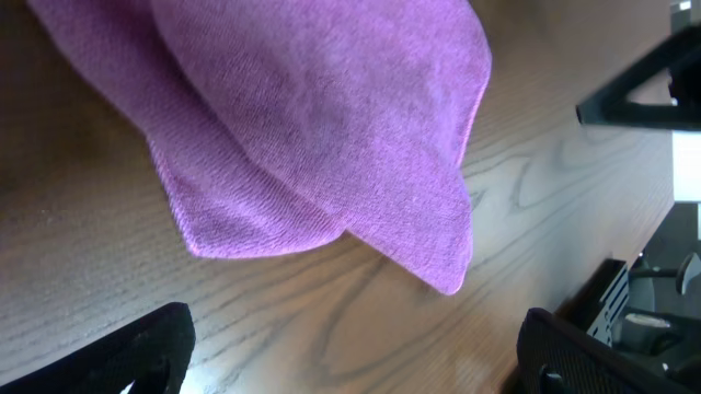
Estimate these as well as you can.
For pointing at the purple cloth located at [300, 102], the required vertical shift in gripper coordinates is up.
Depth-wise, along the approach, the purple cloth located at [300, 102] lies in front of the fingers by 10cm.
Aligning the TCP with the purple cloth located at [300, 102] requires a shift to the left.
